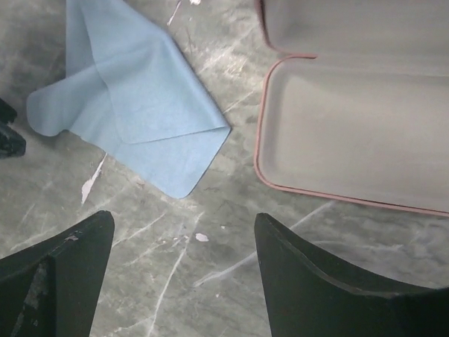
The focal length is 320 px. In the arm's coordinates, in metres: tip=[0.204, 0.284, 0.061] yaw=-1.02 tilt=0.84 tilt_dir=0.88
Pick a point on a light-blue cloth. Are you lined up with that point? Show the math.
Light-blue cloth: at (129, 100)
Where the gripper would land if it went straight down: (214, 201)
Offset right in the picture ~ -0.055 m
Offset up in the picture ~ 0.063 m
Picture right, in the arm's axes = (cos(yaw), sin(yaw)) = (cos(-1.02), sin(-1.02)) = (0.523, -0.852)
Picture up, in the arm's axes = (-sin(yaw), cos(yaw)) = (0.852, 0.523)
Move = offset right * picture right + offset up * picture up = -0.055 * (0.523, -0.852) + 0.063 * (0.852, 0.523) = (0.025, 0.080) m
Goal = tip + move = (0.204, 0.284) + (0.025, 0.080) = (0.229, 0.364) m
Distance to move = sqrt(0.025**2 + 0.080**2) = 0.084 m
Lined up (within 0.02 m)? 0.084 >= 0.02, so no
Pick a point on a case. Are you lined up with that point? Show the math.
Case: at (380, 136)
Where the gripper would land if it went straight down: (214, 201)
Offset right in the picture ~ 0.089 m
Offset up in the picture ~ 0.038 m
Picture right, in the arm's axes = (cos(yaw), sin(yaw)) = (cos(-1.02), sin(-1.02)) = (0.523, -0.852)
Picture up, in the arm's axes = (-sin(yaw), cos(yaw)) = (0.852, 0.523)
Move = offset right * picture right + offset up * picture up = 0.089 * (0.523, -0.852) + 0.038 * (0.852, 0.523) = (0.079, -0.056) m
Goal = tip + move = (0.204, 0.284) + (0.079, -0.056) = (0.283, 0.228) m
Distance to move = sqrt(0.079**2 + (-0.056)**2) = 0.097 m
Lined up (within 0.02 m)? 0.097 >= 0.02, so no
